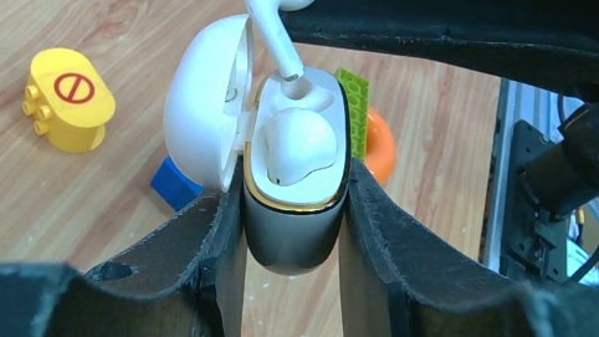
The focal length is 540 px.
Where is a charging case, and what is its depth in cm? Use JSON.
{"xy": [216, 116], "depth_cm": 10.2}
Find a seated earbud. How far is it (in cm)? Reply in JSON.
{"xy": [301, 136], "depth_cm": 10.9}
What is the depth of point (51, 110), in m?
0.321
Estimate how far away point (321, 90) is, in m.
0.130
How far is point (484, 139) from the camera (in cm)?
58.3
